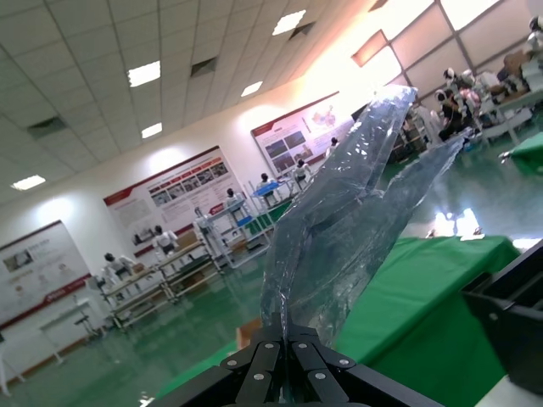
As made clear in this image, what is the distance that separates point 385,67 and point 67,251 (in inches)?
335.53

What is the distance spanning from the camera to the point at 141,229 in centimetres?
728.2

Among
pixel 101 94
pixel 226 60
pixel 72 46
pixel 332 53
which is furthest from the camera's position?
pixel 332 53

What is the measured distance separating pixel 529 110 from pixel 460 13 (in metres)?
2.835

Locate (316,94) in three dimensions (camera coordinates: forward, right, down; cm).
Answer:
(862.4, 121.4, -278.9)

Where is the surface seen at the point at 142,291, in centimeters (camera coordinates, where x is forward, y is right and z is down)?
(658.6, -252.5, 177.4)

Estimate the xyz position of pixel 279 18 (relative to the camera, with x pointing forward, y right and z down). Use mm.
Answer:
(5361, 167, -2982)

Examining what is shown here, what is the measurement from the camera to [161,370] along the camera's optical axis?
3.742m

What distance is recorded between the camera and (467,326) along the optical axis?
85.6cm

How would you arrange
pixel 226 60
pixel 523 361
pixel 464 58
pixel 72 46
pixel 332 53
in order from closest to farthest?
pixel 523 361 < pixel 72 46 < pixel 226 60 < pixel 464 58 < pixel 332 53

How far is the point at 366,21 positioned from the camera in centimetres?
751.4

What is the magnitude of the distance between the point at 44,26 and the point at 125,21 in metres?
0.823

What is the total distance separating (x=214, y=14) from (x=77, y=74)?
190.8 cm

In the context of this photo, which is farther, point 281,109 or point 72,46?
point 281,109

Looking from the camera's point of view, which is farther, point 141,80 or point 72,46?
point 141,80

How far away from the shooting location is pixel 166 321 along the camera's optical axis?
5513 millimetres

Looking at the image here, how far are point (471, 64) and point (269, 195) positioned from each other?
5.093 meters

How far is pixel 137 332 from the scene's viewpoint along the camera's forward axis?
18.585 ft

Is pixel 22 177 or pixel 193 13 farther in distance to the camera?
pixel 22 177

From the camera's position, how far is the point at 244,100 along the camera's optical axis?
8.265 m

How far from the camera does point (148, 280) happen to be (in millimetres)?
6658

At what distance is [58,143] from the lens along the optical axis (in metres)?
5.568

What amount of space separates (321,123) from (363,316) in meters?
7.954
